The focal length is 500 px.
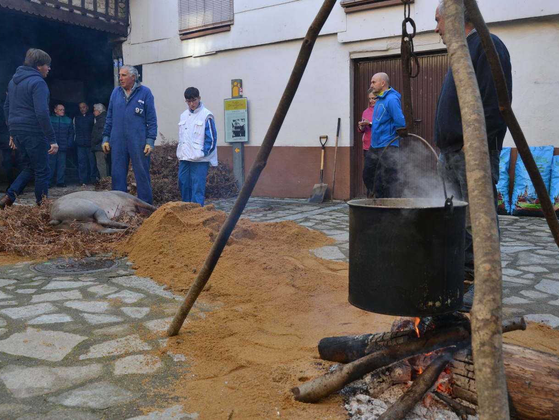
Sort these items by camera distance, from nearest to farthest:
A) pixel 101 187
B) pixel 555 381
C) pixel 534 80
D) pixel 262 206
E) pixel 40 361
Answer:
pixel 555 381 < pixel 40 361 < pixel 534 80 < pixel 262 206 < pixel 101 187

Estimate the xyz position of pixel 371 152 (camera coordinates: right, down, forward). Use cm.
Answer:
(128, -79, 693)

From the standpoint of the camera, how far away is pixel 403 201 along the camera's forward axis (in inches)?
112

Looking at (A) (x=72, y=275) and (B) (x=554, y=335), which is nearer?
(B) (x=554, y=335)

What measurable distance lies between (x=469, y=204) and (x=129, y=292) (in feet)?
11.3

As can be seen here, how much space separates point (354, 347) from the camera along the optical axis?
2708 mm

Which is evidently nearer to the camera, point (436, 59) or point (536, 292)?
point (536, 292)

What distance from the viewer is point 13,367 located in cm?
283

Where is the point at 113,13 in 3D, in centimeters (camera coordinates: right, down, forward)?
(-450, -531, 1347)

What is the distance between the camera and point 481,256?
4.95ft

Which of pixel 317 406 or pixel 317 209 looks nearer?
pixel 317 406

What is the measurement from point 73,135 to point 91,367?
12.1m

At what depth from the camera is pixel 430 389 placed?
2.32 metres

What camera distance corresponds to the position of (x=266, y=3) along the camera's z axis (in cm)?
1111

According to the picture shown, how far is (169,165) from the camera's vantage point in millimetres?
11739

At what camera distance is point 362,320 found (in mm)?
3663

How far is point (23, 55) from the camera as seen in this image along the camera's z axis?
14.4 metres

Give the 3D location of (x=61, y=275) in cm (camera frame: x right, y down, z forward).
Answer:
(-216, 64, 490)

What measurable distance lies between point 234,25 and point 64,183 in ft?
20.9

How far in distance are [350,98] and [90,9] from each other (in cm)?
736

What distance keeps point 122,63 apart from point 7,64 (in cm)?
350

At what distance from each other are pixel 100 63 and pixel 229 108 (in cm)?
562

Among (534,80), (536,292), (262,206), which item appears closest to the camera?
(536,292)
